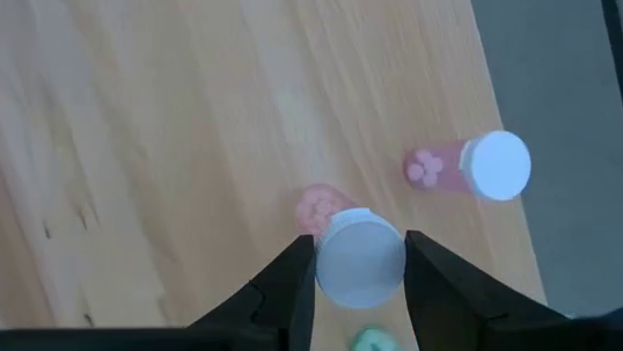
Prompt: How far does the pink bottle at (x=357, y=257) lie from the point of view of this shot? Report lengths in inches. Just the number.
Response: 4.0

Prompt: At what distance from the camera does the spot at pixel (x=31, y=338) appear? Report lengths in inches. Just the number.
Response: 1.4

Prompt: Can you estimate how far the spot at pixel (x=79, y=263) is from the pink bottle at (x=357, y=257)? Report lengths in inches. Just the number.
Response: 11.0

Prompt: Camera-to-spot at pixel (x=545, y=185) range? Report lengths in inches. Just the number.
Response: 47.8

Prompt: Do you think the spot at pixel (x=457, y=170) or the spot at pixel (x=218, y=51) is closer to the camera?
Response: spot at pixel (x=457, y=170)

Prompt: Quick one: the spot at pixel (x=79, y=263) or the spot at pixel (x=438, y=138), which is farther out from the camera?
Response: spot at pixel (x=79, y=263)

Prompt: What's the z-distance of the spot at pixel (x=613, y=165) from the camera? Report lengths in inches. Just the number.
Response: 50.1

